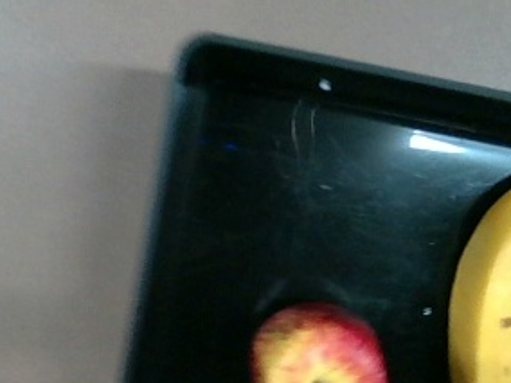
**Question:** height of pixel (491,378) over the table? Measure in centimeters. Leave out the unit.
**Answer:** 4.0

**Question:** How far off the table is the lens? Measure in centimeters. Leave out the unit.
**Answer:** 39.7

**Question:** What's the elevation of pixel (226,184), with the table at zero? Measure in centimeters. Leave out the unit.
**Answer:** 0.0

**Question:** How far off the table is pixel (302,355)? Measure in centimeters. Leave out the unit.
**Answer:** 6.4

